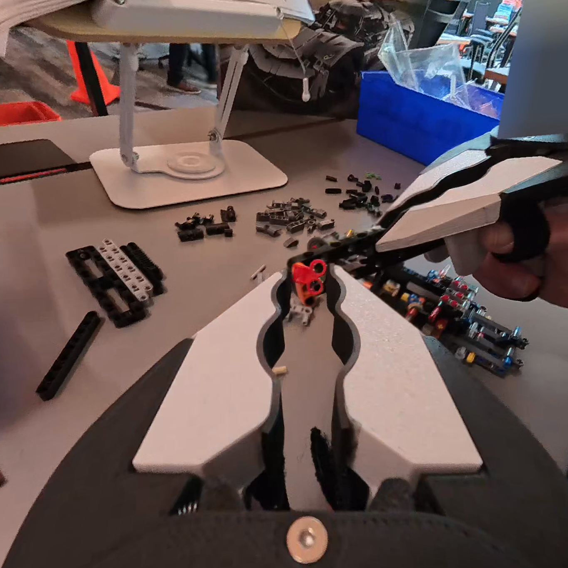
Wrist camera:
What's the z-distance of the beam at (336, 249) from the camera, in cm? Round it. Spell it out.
eighteen centimetres
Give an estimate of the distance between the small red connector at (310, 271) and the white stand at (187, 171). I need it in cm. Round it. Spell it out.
thirty-six centimetres
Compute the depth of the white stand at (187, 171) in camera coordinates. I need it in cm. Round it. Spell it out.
forty-six centimetres
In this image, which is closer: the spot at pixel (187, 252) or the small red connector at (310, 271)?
the small red connector at (310, 271)
